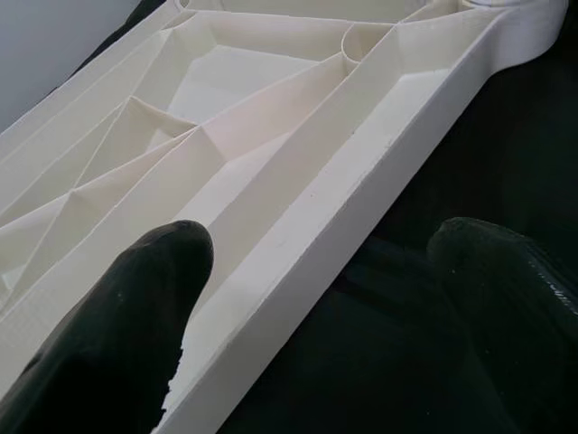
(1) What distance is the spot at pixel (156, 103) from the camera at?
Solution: approx. 278 millimetres
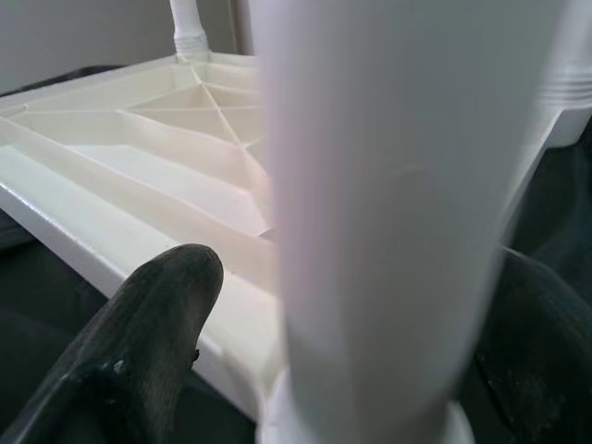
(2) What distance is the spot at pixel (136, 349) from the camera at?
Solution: approx. 60 millimetres
